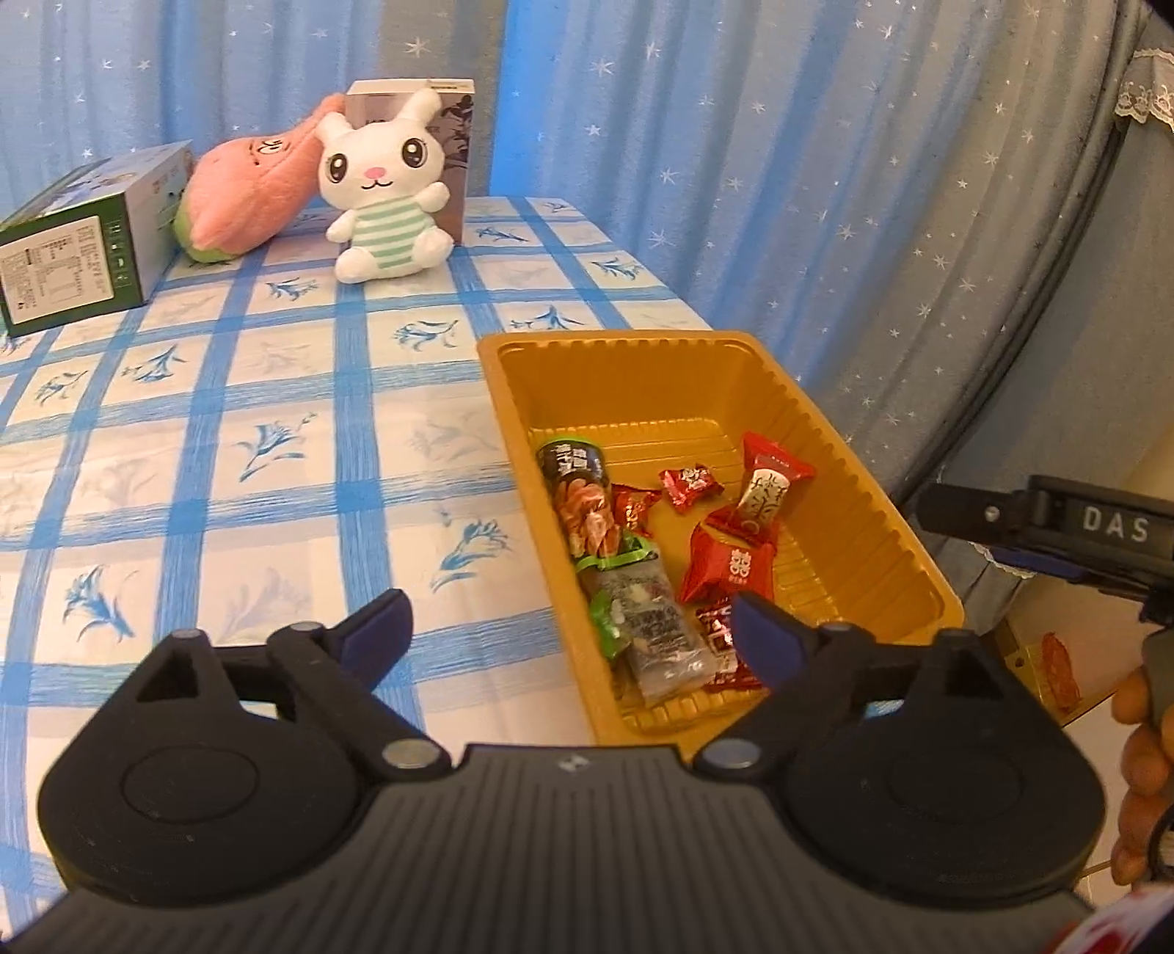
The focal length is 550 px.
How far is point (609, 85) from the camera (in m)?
0.66
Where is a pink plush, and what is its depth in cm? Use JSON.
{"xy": [241, 190], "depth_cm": 44.4}
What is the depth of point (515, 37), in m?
0.60
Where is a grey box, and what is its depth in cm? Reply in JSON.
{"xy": [447, 118], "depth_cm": 47.8}
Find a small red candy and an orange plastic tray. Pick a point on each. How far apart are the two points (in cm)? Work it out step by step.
Small red candy: pixel (690, 483), depth ≈ 35.0 cm
Orange plastic tray: pixel (638, 368), depth ≈ 38.8 cm
Gap in the image plane ≈ 8.7 cm
Depth gap = 38.8 - 35.0 = 3.8 cm
Total distance = sqrt(gap in the image plane^2 + depth gap^2) = sqrt(8.7^2 + 3.8^2) = 9.5 cm
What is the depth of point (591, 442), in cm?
36.2
